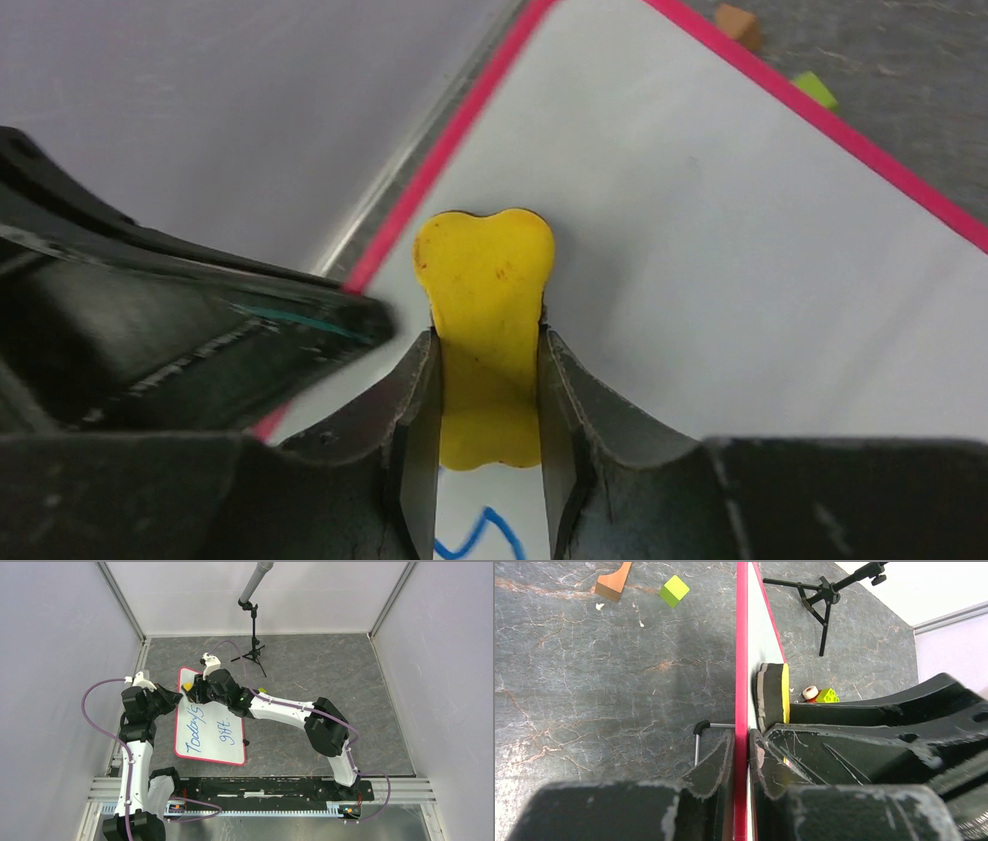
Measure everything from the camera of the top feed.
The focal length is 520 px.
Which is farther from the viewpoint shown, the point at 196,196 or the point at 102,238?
the point at 196,196

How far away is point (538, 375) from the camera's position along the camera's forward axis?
0.131m

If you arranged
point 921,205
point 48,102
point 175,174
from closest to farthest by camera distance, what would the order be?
point 921,205, point 48,102, point 175,174

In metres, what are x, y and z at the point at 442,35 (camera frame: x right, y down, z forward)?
(-0.047, -0.221, 0.471)

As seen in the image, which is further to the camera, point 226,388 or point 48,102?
point 48,102

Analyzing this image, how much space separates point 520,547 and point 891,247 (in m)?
0.147

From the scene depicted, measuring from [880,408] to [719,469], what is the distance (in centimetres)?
17.0

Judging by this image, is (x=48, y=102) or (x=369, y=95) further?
(x=369, y=95)

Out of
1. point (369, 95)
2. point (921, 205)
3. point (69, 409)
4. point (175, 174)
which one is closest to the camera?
point (69, 409)

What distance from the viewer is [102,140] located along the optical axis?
383mm

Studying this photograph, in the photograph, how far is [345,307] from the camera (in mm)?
149

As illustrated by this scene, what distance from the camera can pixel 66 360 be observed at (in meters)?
0.128

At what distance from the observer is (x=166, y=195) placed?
431mm

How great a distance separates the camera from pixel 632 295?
0.156 meters

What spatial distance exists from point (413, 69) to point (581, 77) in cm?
36.8

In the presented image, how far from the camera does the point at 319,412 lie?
15.6 centimetres

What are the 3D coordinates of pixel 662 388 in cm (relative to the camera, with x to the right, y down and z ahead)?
(5.2, 3.3, 15.9)

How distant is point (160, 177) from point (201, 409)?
0.357m

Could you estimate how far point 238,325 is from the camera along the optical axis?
14.1cm

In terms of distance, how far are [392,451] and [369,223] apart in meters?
0.423

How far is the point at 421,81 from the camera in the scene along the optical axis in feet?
1.580

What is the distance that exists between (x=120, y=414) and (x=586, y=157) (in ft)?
0.469

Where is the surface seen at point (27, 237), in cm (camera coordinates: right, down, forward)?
(-10.5, -1.0, 11.8)
